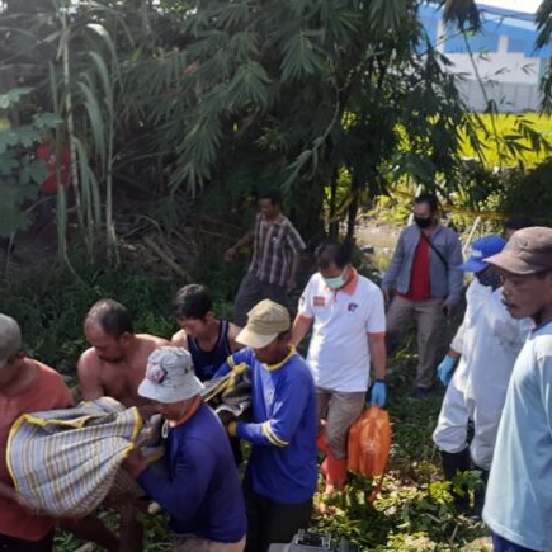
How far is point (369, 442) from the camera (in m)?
4.816
